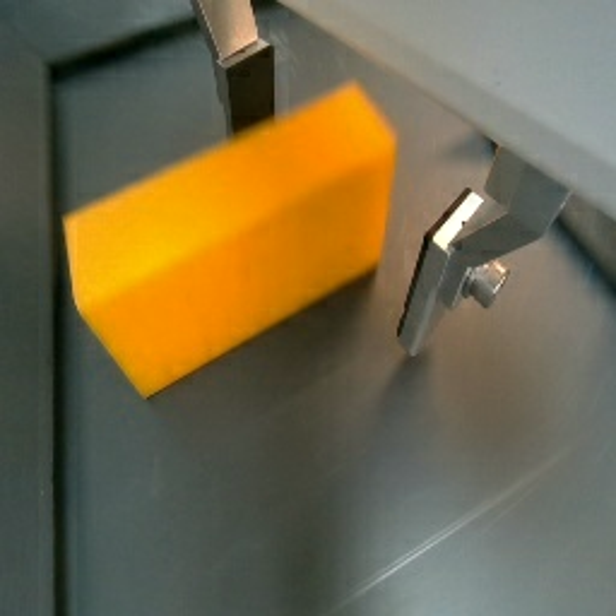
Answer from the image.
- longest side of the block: 10 cm.
